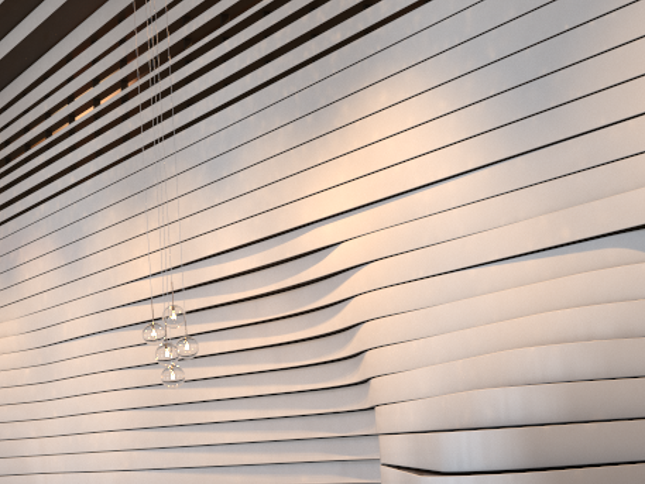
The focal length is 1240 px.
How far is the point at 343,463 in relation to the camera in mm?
9365

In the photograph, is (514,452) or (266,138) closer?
(514,452)

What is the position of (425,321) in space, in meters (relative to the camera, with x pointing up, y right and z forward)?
(-0.46, 0.59, 7.27)

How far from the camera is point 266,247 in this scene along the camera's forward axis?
894cm

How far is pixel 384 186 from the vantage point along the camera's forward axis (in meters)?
7.75

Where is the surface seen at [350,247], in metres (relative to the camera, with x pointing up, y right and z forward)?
(-0.04, 0.18, 8.05)

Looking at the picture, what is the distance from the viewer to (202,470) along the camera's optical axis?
403 inches

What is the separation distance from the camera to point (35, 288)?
12.4m

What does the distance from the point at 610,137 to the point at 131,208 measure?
5277mm

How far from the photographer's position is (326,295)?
8492mm

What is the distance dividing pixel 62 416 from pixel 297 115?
5.01 metres

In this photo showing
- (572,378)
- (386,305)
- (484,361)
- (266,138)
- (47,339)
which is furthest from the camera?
(47,339)

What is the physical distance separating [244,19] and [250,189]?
4.13 feet

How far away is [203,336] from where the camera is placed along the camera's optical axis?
32.6 feet

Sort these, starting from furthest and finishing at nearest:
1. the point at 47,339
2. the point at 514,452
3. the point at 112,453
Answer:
the point at 47,339
the point at 112,453
the point at 514,452

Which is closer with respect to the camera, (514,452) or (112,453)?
(514,452)

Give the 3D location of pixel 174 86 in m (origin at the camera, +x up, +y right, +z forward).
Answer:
(1.24, -1.20, 10.14)

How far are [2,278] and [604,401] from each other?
357 inches

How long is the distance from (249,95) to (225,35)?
0.62m

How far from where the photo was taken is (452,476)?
5.06 m

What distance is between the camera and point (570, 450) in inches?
203

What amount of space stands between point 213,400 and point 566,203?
4511mm

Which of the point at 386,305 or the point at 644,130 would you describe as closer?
the point at 644,130
